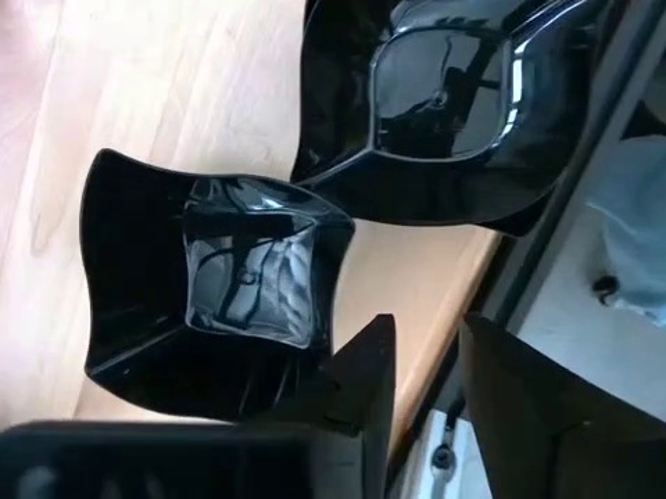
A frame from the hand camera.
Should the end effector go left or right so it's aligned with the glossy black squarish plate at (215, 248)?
left
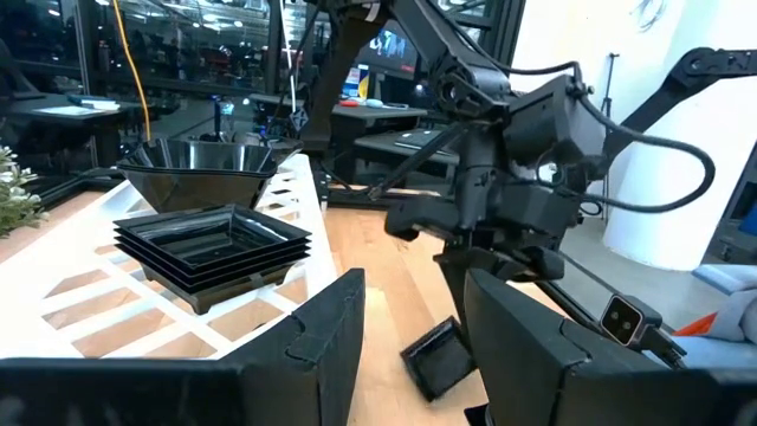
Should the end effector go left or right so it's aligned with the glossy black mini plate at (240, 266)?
left
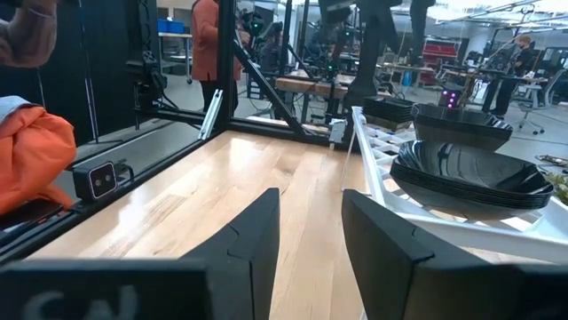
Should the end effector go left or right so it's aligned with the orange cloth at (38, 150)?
left
